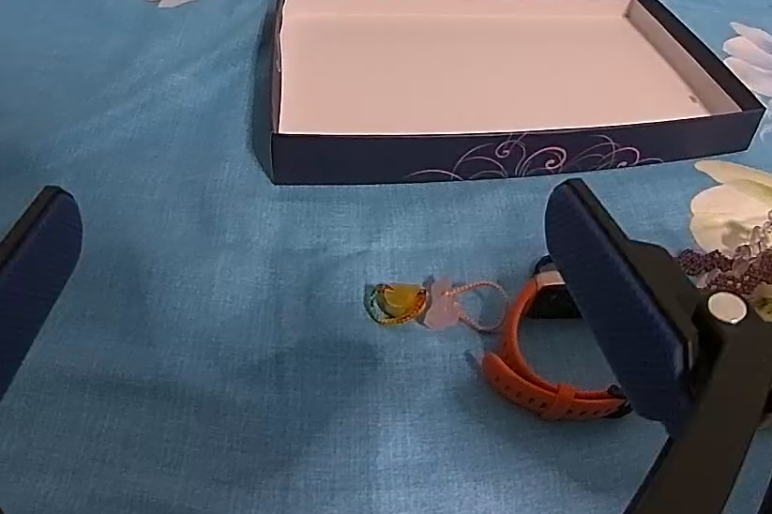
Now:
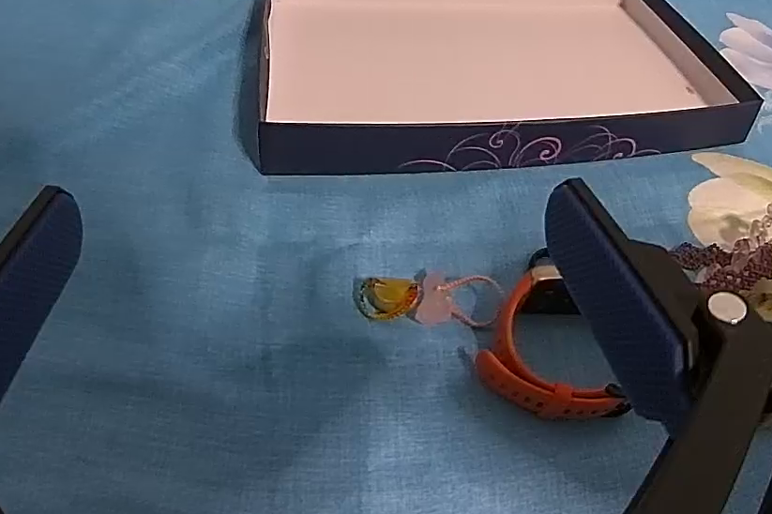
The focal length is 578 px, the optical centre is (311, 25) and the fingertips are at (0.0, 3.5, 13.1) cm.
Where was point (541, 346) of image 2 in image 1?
[545, 349]
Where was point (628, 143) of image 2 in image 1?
[631, 152]
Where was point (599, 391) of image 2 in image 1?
[601, 392]
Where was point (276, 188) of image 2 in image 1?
[286, 197]
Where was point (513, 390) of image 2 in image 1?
[517, 391]
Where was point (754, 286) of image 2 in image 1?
[754, 291]
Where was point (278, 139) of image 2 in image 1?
[290, 149]
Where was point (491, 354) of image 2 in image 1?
[496, 356]
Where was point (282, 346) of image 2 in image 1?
[292, 349]
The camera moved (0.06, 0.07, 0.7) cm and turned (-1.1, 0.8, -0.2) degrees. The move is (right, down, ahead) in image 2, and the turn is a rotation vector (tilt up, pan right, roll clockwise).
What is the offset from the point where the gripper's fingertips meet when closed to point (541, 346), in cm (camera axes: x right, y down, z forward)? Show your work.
In image 1: (545, 349)
Lens distortion: too large to triangulate
Depth by eye: about 18.4 cm
Right of the camera: about 8.8 cm
Down from the camera: about 12.3 cm
From the fingertips = (right, down, depth) - fingertips = (8.8, 12.3, 18.4) - (0.0, 3.5, 13.1) = (8.8, 8.8, 5.3) cm
Between the fingers? no
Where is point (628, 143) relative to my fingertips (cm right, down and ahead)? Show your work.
In image 1: (631, 152)
Lens distortion: too large to triangulate
Depth by eye: about 26.7 cm
Right of the camera: about 16.6 cm
Down from the camera: about 6.2 cm
From the fingertips = (right, down, depth) - fingertips = (16.6, 6.2, 26.7) - (0.0, 3.5, 13.1) = (16.6, 2.7, 13.6) cm
Between the fingers? no
